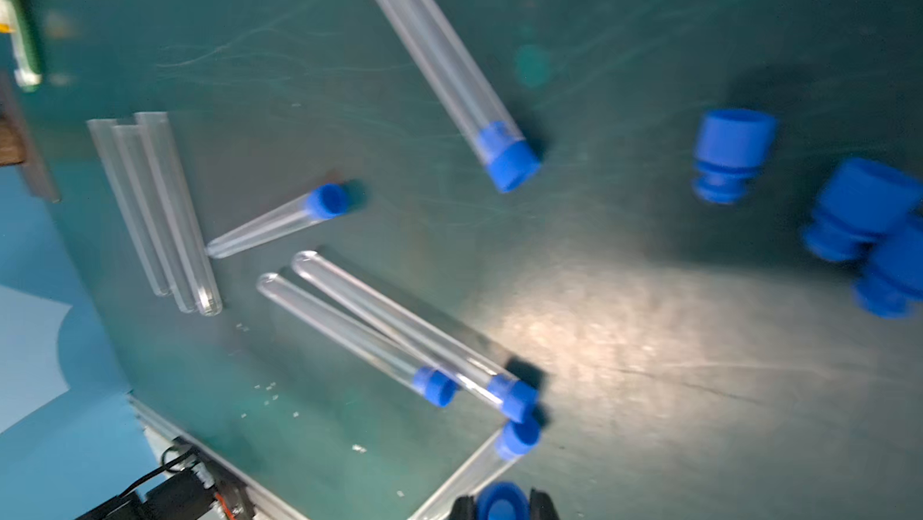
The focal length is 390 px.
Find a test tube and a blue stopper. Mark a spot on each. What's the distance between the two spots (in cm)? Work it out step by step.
Test tube: at (468, 97), depth ≈ 14.3 cm
Blue stopper: at (737, 132), depth ≈ 9.6 cm
Offset in the image plane ≈ 7.5 cm
Depth offset = 14.3 - 9.6 = 4.7 cm
Distance = √(offset in the image plane² + depth offset²) = √(7.5² + 4.7²) = 8.9 cm
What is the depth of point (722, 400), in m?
0.134
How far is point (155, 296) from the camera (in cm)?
42.7
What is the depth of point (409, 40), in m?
0.153
